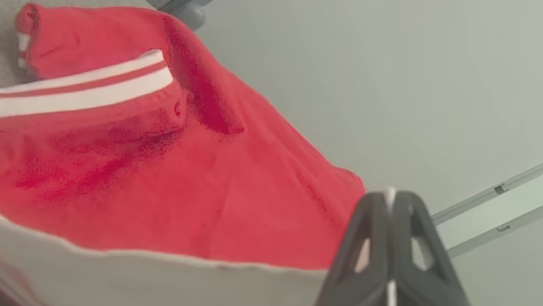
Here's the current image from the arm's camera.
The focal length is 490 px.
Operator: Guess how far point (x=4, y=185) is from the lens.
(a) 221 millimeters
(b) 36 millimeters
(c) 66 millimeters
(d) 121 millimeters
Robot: (a)
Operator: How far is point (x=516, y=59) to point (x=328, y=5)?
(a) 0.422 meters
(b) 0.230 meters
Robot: (a)
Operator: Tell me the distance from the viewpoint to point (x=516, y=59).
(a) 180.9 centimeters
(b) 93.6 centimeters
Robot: (b)
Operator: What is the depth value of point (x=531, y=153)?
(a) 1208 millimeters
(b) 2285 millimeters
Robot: (a)
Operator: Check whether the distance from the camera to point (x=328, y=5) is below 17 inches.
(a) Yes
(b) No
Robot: (b)
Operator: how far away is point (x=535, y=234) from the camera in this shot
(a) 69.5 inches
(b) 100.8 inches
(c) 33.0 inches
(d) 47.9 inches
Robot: (d)
